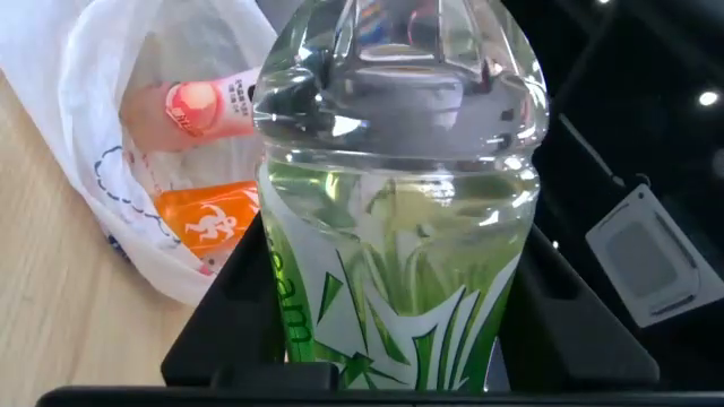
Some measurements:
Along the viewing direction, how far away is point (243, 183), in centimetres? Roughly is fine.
The camera is 33 centimetres from point (243, 183).
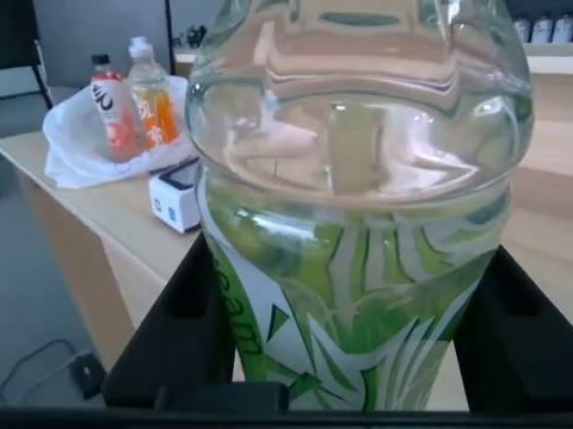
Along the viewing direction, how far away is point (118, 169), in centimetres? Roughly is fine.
The camera is 75 centimetres from point (118, 169).
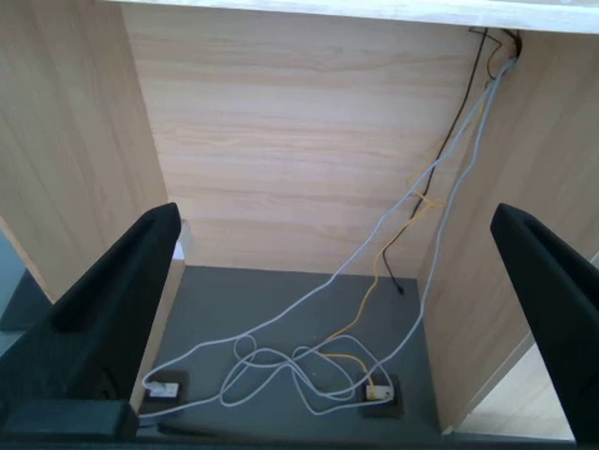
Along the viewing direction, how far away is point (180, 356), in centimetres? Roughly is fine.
The camera is 119 centimetres from point (180, 356).
